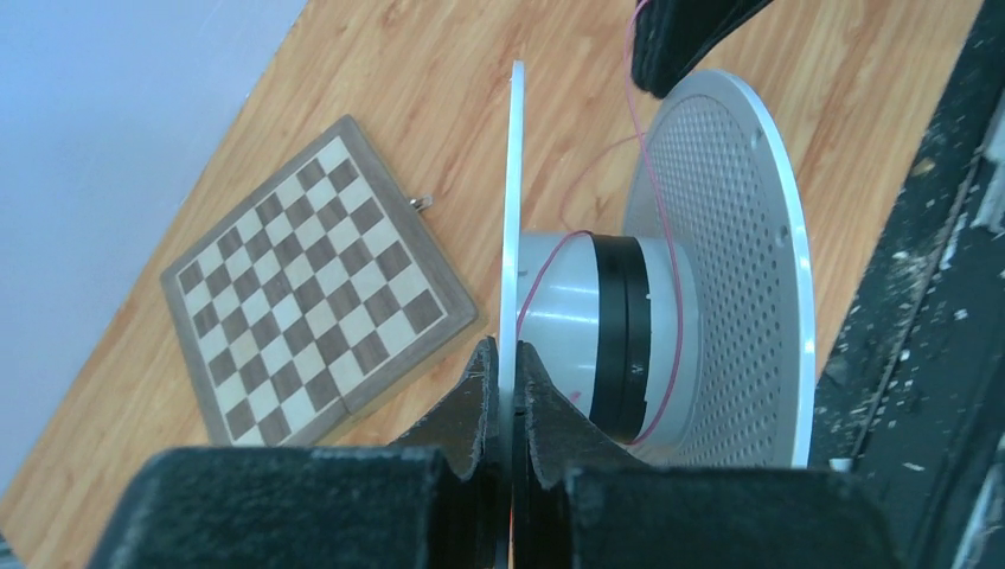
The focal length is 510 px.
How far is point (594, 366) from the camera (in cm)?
16.4
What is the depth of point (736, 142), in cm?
13.8
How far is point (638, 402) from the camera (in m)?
0.167
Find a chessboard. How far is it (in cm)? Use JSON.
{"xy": [319, 299], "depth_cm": 48.7}
